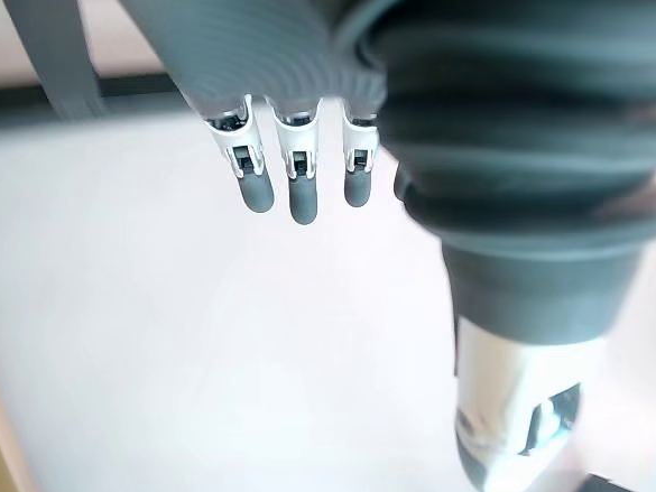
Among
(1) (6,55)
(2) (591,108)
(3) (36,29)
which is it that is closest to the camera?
(2) (591,108)

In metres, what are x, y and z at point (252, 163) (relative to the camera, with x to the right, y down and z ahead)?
(-0.031, -0.034, 0.139)

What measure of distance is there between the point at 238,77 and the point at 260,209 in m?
0.091

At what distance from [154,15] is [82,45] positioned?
0.181 m

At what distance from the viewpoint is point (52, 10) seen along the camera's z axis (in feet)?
0.535

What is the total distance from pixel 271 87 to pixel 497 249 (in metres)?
0.051

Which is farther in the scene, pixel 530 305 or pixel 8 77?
pixel 8 77

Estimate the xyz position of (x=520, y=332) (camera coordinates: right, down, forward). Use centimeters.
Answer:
(3.5, 1.6, 6.1)

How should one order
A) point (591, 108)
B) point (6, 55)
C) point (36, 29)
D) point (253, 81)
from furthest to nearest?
point (6, 55)
point (36, 29)
point (253, 81)
point (591, 108)

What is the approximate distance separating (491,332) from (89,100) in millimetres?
255

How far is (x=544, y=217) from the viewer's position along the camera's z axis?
52 millimetres

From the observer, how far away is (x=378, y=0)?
0.150ft

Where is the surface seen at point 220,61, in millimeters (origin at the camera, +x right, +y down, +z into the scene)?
(-19, -33, 61)

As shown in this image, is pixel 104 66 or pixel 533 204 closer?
pixel 533 204

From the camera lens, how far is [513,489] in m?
0.080

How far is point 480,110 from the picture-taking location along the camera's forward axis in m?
0.049

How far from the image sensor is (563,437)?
0.069m

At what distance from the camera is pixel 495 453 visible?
0.072 meters

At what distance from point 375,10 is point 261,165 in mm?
104

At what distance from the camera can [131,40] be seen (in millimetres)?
237

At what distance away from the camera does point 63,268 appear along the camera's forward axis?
248mm

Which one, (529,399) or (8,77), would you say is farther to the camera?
(8,77)

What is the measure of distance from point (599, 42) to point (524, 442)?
2.85 inches
